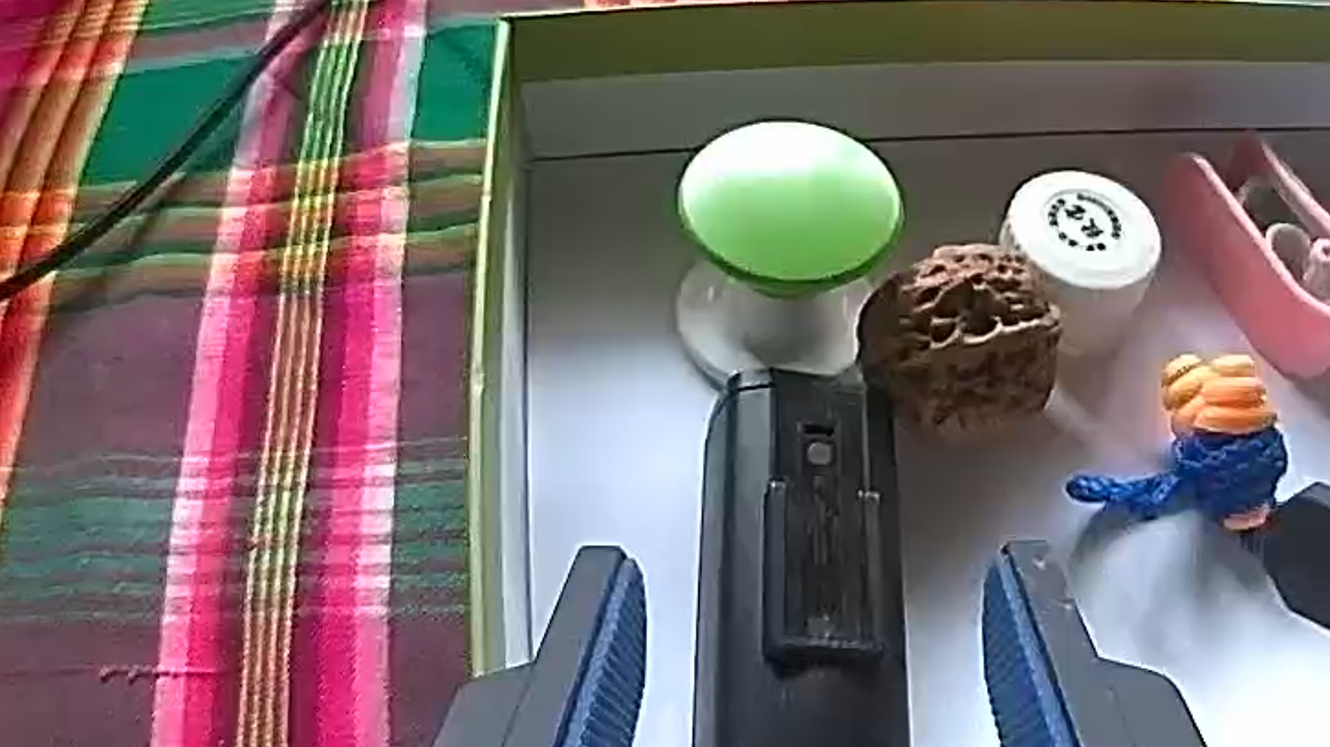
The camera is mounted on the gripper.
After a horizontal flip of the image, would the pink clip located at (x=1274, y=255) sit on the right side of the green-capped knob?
no
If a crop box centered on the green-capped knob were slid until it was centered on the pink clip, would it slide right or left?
right
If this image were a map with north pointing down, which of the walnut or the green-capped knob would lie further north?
the walnut
